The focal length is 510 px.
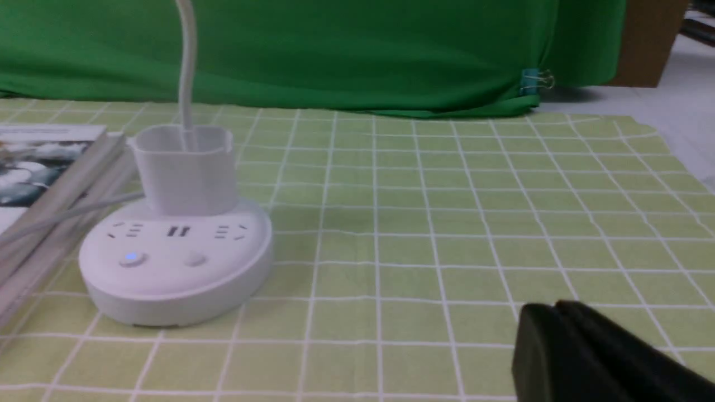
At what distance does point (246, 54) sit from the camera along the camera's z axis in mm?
632

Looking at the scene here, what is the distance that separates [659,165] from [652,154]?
0.027 meters

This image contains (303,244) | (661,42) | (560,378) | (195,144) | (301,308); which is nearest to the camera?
(560,378)

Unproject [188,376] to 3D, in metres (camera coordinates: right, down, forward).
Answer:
(-0.102, 0.103, 0.308)

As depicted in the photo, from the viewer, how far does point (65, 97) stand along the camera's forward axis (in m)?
0.651

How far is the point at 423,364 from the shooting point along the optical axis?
32.1 cm

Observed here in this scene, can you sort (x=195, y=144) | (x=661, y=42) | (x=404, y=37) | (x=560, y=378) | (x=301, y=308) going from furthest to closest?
1. (x=661, y=42)
2. (x=404, y=37)
3. (x=195, y=144)
4. (x=301, y=308)
5. (x=560, y=378)

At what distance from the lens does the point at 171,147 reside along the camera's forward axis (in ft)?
1.281

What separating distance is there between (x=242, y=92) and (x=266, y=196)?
0.747ft

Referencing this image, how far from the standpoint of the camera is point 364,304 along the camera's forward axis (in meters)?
0.364

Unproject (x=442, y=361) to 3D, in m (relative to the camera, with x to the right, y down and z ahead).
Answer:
(0.054, 0.099, 0.324)

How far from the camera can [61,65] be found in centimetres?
64.2

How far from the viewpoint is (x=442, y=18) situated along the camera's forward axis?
61.2 centimetres

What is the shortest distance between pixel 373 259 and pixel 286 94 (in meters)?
0.327

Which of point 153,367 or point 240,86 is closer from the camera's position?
point 153,367

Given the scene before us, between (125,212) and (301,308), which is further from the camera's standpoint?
(125,212)

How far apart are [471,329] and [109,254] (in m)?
0.257

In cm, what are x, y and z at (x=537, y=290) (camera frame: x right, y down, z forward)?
(13.5, 6.4, 38.3)

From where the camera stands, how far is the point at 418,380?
0.311 m

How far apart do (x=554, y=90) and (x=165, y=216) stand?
580 millimetres

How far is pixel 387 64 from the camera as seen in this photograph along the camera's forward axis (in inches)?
25.09

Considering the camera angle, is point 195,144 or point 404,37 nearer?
point 195,144

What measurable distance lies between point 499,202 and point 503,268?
101mm
